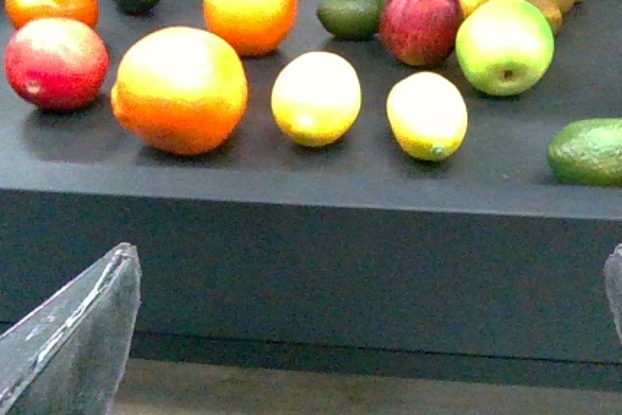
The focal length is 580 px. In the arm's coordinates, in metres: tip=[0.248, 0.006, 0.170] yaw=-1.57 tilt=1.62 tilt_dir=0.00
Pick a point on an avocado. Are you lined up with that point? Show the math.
Avocado: at (601, 151)
Where the gripper would land if lowered straight down: below the image
Offset right in the image ≈ 0.170 m
Offset up in the image ≈ 0.248 m
Image right, in the arm's axes = (cos(yaw), sin(yaw)) = (cos(-1.57), sin(-1.57)) = (0.001, -1.000)
Image up, in the arm's axes = (-sin(yaw), cos(yaw)) = (1.000, 0.001)
Move = offset right × image right + offset up × image up = 0.170 × (0.001, -1.000) + 0.248 × (1.000, 0.001) = (0.248, -0.170) m
New position = tip + move = (0.248, 0.006) + (0.248, -0.170) = (0.496, -0.164) m
Length of the move = √(0.248² + (-0.170)²) = 0.301 m
Lined up (within 0.02 m)? 0.301 ≥ 0.02, so no
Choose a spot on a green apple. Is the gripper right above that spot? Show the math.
Green apple: at (502, 44)
Where the gripper would land if lowered straight down: below the image
Offset right in the image ≈ 0.145 m
Offset up in the image ≈ 0.398 m
Image right, in the arm's axes = (cos(yaw), sin(yaw)) = (cos(-1.57), sin(-1.57)) = (0.001, -1.000)
Image up, in the arm's axes = (-sin(yaw), cos(yaw)) = (1.000, 0.001)
Move = offset right × image right + offset up × image up = 0.145 × (0.001, -1.000) + 0.398 × (1.000, 0.001) = (0.398, -0.145) m
New position = tip + move = (0.248, 0.006) + (0.398, -0.145) = (0.646, -0.139) m
Length of the move = √(0.398² + (-0.145)²) = 0.424 m
Lined up (within 0.02 m)? 0.424 ≥ 0.02, so no
